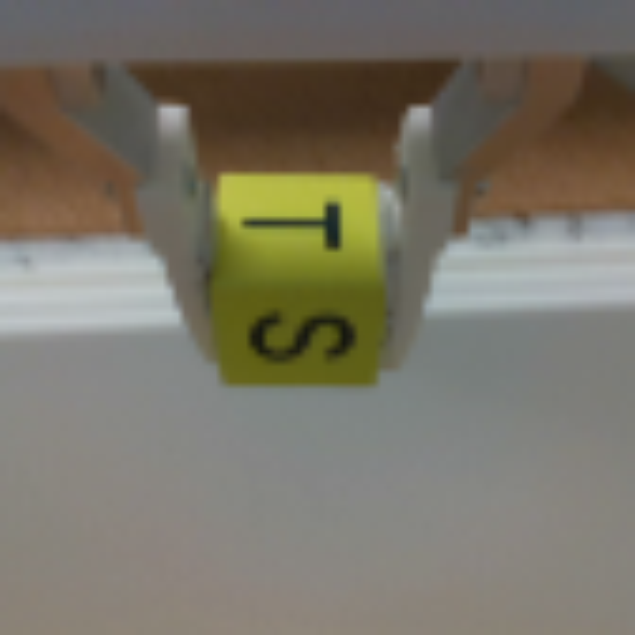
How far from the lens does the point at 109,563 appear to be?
29.1cm

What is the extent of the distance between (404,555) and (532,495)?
2.09 inches

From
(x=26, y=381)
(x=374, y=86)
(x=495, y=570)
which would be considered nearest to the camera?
(x=26, y=381)

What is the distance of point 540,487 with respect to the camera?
0.966 feet

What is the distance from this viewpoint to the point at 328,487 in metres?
0.285

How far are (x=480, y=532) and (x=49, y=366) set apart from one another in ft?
0.548

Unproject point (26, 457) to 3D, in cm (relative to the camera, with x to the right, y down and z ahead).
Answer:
(-10.1, 4.7, 27.1)

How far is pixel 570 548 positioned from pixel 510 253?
117mm

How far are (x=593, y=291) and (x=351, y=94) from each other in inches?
10.70

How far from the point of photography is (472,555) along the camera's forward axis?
1.001ft

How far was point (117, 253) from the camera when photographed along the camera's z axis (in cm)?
30.3

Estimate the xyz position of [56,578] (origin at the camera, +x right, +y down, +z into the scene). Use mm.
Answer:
(-97, 94, 292)

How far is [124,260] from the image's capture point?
0.983 feet

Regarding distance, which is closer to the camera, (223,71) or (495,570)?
(495,570)

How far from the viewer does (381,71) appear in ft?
1.806

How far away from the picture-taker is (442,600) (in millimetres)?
313

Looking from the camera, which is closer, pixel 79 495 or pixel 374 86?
pixel 79 495

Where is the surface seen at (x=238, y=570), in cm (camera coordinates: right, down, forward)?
(-3.2, 9.4, 29.7)

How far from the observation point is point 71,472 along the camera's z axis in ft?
0.899

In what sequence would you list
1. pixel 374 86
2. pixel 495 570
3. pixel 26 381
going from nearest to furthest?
pixel 26 381, pixel 495 570, pixel 374 86

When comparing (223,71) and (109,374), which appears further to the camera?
(223,71)

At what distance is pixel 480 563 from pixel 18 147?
293 millimetres

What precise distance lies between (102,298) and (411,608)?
16.8 centimetres
